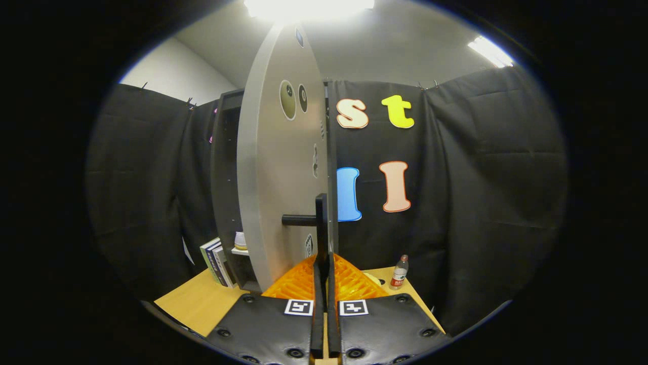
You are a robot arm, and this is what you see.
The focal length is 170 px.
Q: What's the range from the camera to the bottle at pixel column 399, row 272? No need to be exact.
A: Roughly 30 centimeters.
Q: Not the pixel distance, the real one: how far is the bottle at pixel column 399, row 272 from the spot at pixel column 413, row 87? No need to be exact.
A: Roughly 62 centimeters.
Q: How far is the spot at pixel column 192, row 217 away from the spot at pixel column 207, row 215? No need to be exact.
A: Roughly 8 centimeters.
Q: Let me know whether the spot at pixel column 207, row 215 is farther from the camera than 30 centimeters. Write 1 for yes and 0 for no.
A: 1
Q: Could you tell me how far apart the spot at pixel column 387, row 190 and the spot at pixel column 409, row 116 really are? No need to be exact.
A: Roughly 27 centimeters.
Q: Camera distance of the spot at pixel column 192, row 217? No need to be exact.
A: Roughly 45 centimeters.
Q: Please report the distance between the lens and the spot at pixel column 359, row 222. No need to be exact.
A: Roughly 43 centimeters.
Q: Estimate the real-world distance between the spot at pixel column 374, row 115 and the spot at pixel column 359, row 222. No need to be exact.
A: Roughly 34 centimeters.
